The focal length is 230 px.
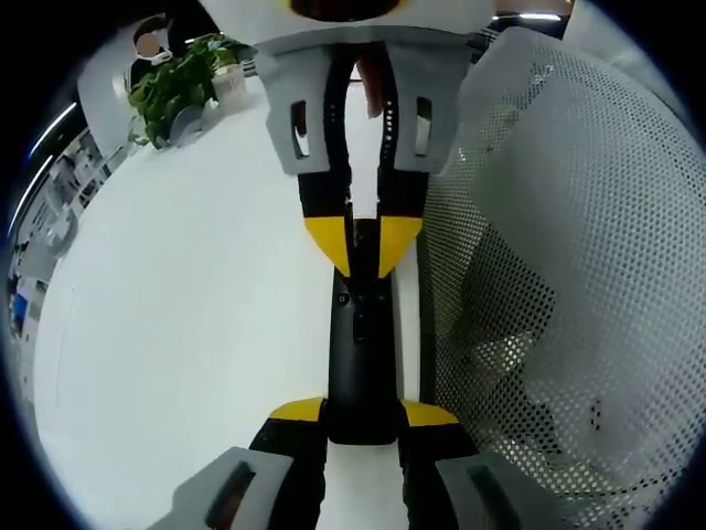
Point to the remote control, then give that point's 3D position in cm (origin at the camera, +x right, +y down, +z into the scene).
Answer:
(361, 364), at (-0.2, 4.4, 12.1)

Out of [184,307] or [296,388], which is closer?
[296,388]

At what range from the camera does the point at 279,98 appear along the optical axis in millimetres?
68

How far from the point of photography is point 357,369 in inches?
4.71

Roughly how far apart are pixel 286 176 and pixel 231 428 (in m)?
0.238

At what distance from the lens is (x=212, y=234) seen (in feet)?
0.612

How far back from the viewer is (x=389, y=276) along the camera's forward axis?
150 mm

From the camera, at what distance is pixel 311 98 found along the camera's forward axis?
0.070 meters

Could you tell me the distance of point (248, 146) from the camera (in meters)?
0.272

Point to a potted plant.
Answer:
(177,83)

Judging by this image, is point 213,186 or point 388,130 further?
point 213,186

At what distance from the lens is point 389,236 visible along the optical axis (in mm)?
116

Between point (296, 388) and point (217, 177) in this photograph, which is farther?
point (217, 177)

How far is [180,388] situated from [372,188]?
238 millimetres

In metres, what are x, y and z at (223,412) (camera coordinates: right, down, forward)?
(-0.092, 0.085, 0.115)

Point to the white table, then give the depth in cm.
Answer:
(188, 331), 14.0 cm

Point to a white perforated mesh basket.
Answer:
(563, 276)

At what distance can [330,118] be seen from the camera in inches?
3.18

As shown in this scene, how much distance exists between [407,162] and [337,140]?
0.109 ft

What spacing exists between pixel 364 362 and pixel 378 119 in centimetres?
34.7

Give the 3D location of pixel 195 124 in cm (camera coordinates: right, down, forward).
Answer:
(-40.2, -37.8, 34.6)
